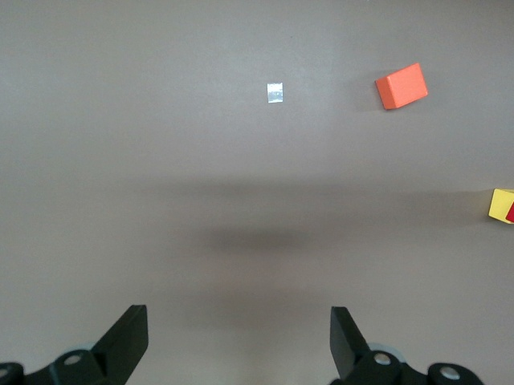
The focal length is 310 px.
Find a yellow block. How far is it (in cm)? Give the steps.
Location: (502, 200)
Edges: (501, 189), (501, 220)
Span in pixels = 220 - 189 = 31 px
Actual span: about 5.3 cm
Depth = focal length * actual span / span in pixels = 310 * 5.3 / 31 = 53.0 cm
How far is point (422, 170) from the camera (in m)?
0.53
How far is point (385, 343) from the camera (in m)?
0.60
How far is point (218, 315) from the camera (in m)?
0.60
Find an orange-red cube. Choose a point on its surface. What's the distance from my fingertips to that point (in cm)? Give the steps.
Where the fingertips would meet: pixel (239, 313), depth: about 16.4 cm
Orange-red cube: pixel (402, 87), depth: about 45.5 cm
Forward = object depth - fingertip depth = 45.5 - 16.4 = 29.1 cm
Right of the fingertips: about 22.1 cm
Down from the fingertips: about -22.2 cm
Total distance = sqrt(forward^2 + right^2 + down^2) = sqrt(29.1^2 + 22.1^2 + (-22.2)^2) = 42.8 cm
